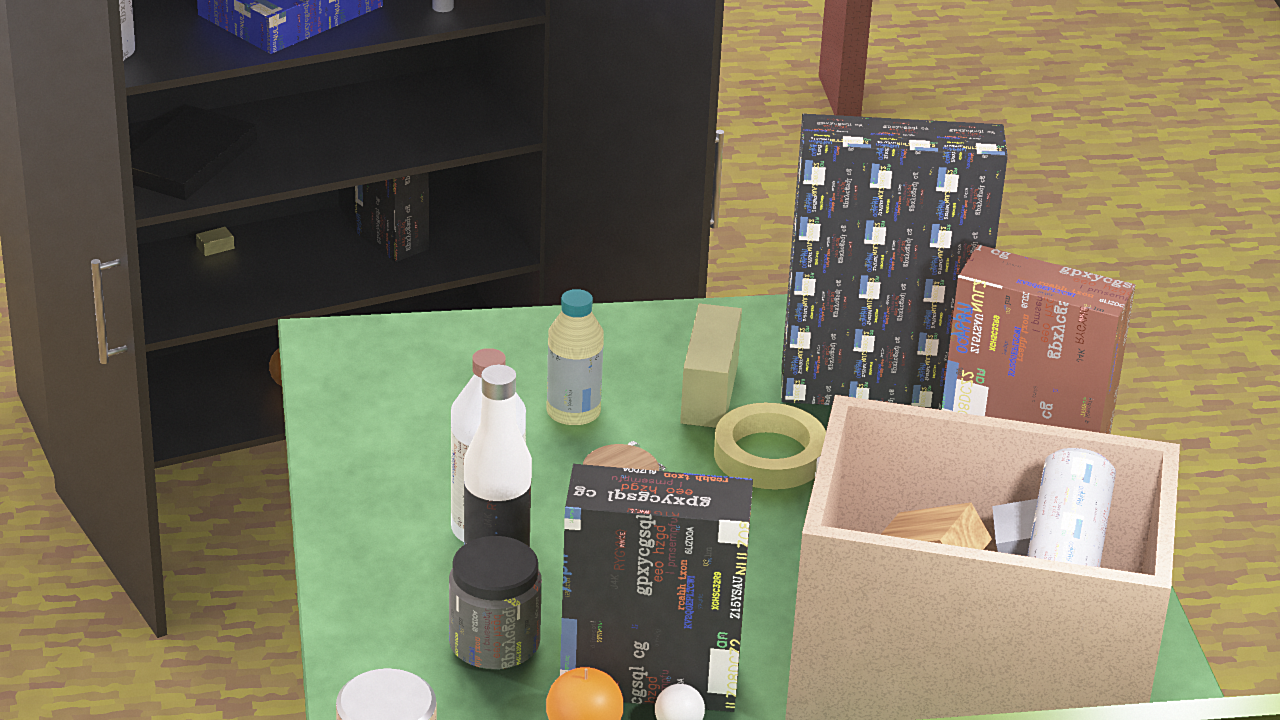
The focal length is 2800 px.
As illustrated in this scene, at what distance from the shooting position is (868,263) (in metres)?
2.72

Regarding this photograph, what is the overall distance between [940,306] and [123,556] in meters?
1.45

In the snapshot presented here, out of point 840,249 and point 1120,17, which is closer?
point 840,249

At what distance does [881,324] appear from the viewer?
276.0 cm

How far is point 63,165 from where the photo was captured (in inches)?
137.98

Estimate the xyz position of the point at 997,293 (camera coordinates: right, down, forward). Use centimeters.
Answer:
(33.1, -6.2, 259.3)

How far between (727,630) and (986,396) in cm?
42.2

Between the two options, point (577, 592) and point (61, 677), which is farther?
point (61, 677)

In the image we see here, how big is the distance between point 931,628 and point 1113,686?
0.518 feet

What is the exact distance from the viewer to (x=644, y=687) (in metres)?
2.43

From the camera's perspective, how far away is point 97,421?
3688 mm

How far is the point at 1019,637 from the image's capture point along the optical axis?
2.31 meters

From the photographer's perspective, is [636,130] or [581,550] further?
[636,130]

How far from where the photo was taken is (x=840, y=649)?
2.35 m

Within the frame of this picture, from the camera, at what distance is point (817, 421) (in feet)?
9.04

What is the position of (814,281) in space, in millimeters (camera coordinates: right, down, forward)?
(170, -77, 2735)

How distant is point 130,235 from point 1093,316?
130.6 cm
